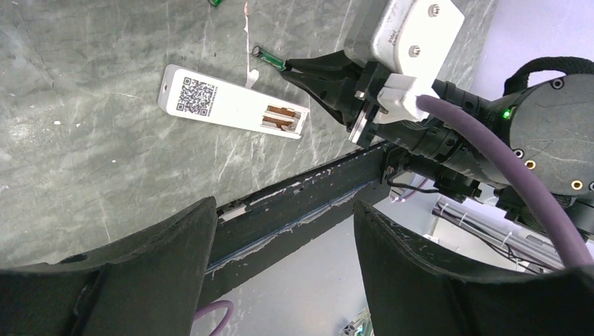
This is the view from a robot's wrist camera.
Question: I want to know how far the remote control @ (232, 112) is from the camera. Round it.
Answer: 26 centimeters

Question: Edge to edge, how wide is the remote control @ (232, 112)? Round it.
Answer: 4 centimeters

